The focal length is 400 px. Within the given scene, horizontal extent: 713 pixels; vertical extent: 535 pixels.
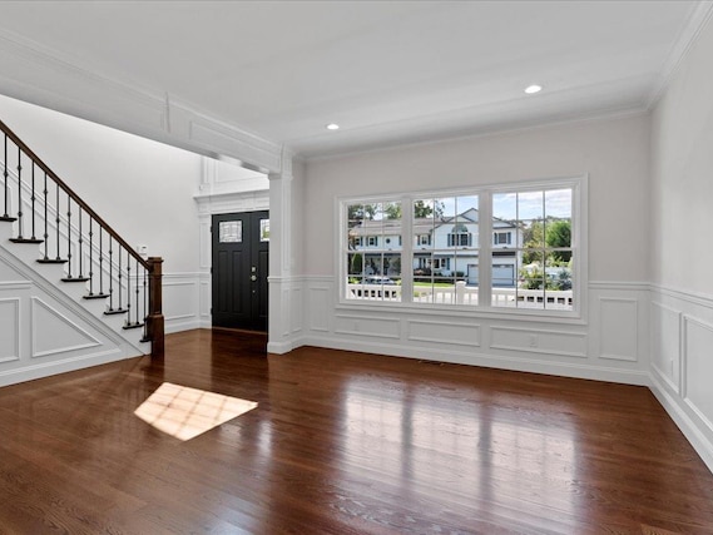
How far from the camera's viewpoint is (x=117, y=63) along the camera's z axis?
2978 mm

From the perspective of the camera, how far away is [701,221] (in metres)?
2.64

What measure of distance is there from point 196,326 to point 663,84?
288 inches

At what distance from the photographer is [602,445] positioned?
274cm

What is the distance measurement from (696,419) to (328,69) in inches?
140

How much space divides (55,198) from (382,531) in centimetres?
583

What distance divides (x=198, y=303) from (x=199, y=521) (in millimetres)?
6093

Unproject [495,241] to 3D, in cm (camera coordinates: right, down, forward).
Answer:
(161, -31, 477)

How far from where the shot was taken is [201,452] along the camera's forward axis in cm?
252

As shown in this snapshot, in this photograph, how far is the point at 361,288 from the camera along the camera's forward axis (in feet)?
18.3

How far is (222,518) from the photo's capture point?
74.2 inches

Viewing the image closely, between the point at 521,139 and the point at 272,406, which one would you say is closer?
the point at 272,406

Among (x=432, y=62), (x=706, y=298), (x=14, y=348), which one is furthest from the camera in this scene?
(x=14, y=348)

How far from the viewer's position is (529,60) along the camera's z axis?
10.2 ft

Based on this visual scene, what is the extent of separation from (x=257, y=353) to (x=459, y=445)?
3.32 m

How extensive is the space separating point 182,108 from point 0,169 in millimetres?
2899

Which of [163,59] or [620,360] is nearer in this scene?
[163,59]

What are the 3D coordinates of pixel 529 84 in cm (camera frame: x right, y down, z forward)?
(147, -157, 353)

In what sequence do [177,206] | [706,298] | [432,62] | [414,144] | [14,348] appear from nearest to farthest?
[706,298]
[432,62]
[14,348]
[414,144]
[177,206]

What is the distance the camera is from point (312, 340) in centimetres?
581

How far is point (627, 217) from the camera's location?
411cm

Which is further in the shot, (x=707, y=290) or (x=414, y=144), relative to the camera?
(x=414, y=144)

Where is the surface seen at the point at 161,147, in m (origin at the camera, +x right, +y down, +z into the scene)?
(-3.39, -2.09, 6.87)
